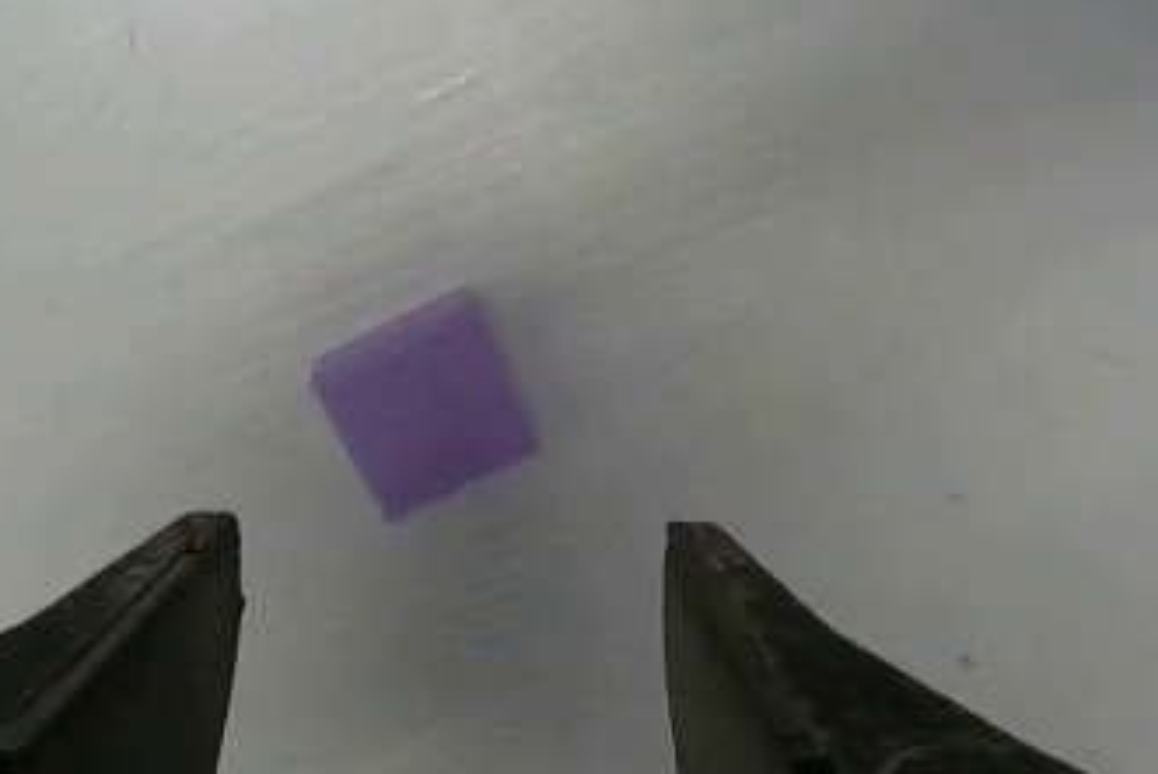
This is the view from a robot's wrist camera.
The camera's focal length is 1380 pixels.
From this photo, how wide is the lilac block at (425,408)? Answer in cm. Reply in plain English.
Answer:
The breadth of the lilac block at (425,408) is about 3.0 cm.
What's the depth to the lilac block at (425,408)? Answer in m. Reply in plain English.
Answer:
The distance from the camera to the lilac block at (425,408) is 0.232 m.
